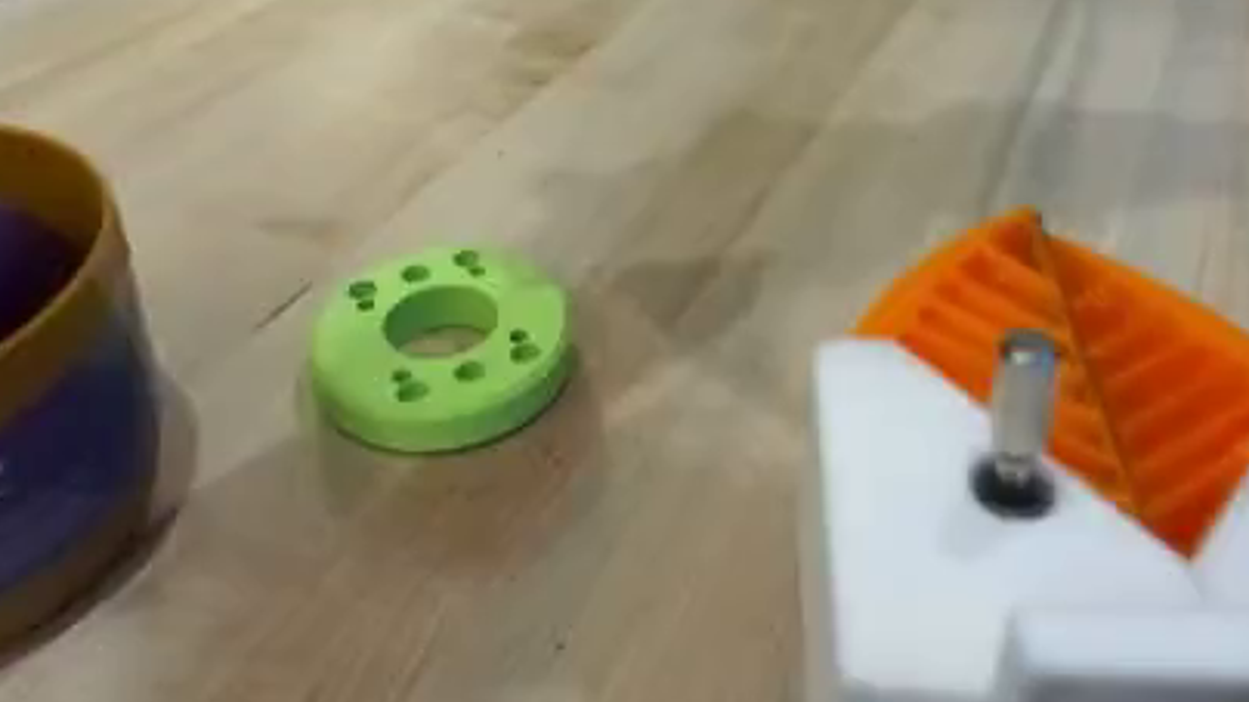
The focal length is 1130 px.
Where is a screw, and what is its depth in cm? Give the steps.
Position in the image: (1021, 419)
Opposite edges: (1011, 515), (1017, 329)
Apparent size = √((1017 - 1011)² + (515 - 329)²) = 186 px
Physical size ≈ 1.8 cm
Distance from the camera = focal length · physical size / apparent size = 1130 · 1.8 / 186 = 10.9 cm
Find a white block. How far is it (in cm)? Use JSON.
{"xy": [1139, 561], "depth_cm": 10.4}
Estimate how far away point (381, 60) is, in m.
0.578
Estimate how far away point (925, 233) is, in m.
0.475
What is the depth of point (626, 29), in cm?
61.6
